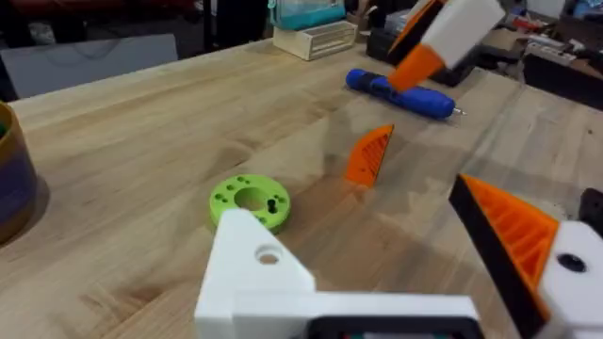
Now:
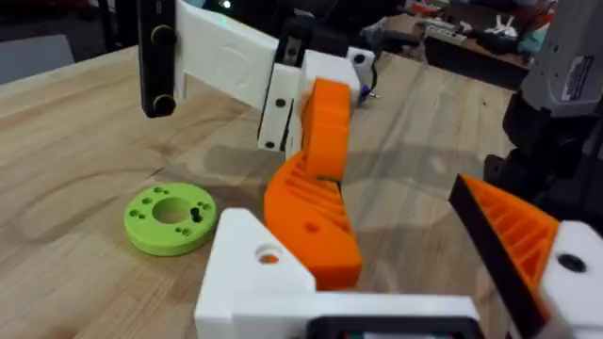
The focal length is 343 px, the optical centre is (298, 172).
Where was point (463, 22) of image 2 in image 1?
[573, 40]
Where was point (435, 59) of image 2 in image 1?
[535, 79]
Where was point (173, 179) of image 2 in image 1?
[255, 171]
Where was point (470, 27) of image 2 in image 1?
[582, 46]
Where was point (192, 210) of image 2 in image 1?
[269, 201]
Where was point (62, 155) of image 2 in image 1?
[165, 139]
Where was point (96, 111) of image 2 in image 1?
[195, 103]
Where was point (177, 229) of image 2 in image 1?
[254, 216]
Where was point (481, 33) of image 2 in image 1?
[595, 53]
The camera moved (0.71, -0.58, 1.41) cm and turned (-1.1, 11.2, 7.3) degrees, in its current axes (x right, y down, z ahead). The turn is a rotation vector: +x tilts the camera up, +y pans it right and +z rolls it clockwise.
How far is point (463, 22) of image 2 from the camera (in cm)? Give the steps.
Same point in image 1: (573, 40)
Lens distortion: small
Corrected for the turn = (573, 40) rotated by (1.1, -11.2, -7.3) degrees = (462, 22)
Shift in x = 462 - 463 = -1 px, too small to triangulate
Depth ≈ 175.2 cm
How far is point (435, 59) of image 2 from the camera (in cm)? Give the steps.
Same point in image 1: (535, 79)
Lens distortion: small
Corrected for the turn = (535, 79) rotated by (1.1, -11.2, -7.3) degrees = (436, 59)
Shift in x = 436 - 435 = 1 px, too small to triangulate
Depth ≈ 158.4 cm
